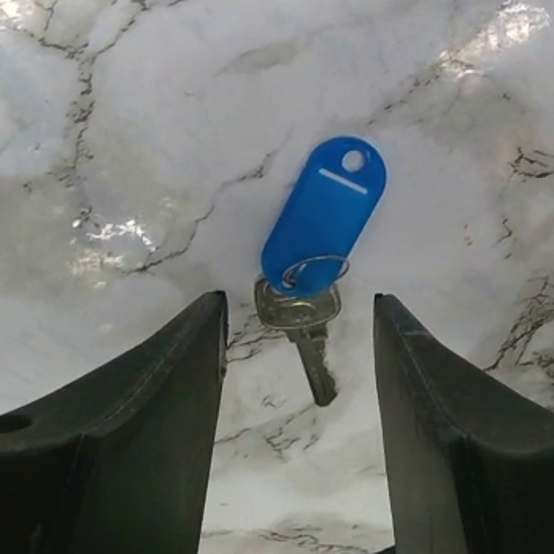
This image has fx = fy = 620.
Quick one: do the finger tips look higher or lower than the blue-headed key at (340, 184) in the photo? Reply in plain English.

The finger tips are lower in the photo.

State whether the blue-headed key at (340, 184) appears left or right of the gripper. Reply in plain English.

Right!

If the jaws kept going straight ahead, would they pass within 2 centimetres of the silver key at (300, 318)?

no

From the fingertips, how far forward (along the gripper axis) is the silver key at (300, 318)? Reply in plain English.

Roughly 1.8 centimetres.

